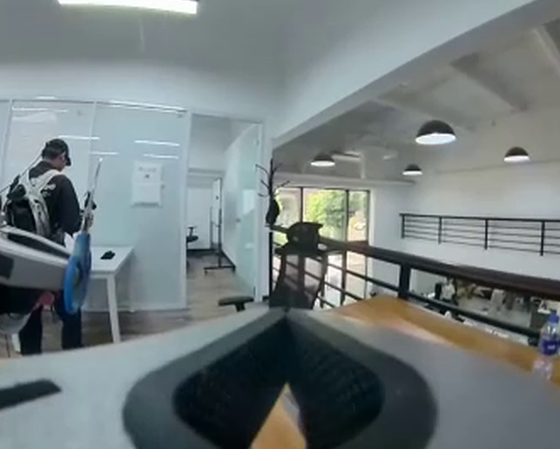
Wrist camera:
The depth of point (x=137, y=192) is 2.66m.
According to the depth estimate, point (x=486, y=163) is 4.72m from the camera.
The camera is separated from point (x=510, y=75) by 2.93m.
